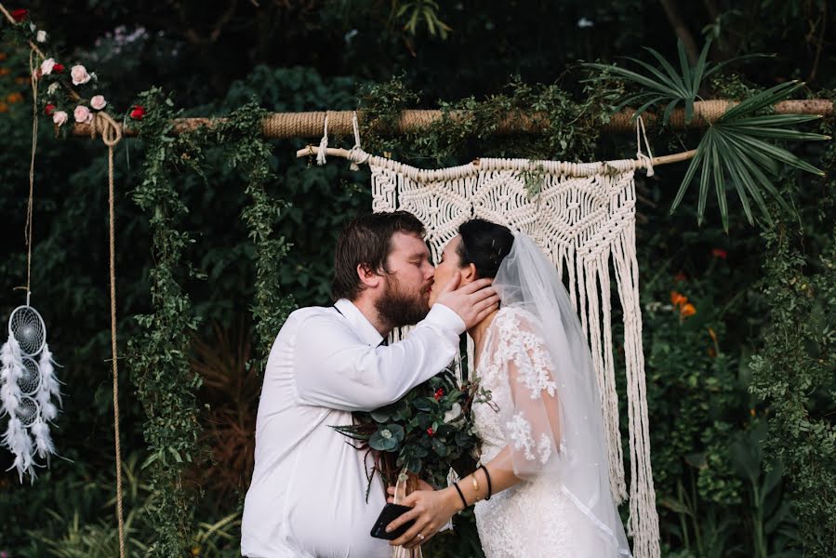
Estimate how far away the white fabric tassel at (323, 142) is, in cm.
326.6
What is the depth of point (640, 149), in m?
3.27
